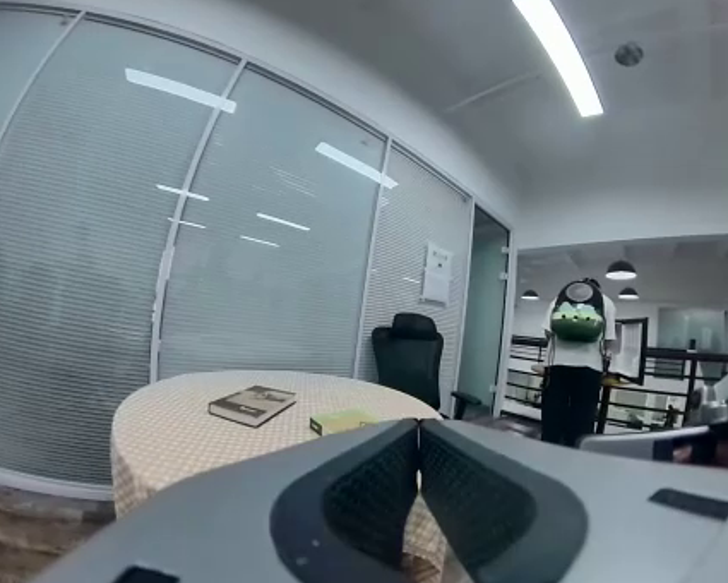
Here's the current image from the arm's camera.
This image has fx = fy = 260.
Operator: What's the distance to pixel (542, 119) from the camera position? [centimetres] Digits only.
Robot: 200
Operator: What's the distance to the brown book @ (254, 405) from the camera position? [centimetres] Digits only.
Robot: 68
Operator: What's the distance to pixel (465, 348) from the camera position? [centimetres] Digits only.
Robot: 263
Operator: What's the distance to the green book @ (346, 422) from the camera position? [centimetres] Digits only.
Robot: 65
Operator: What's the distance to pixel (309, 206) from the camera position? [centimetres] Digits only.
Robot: 146
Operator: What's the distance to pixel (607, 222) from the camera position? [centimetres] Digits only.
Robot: 196
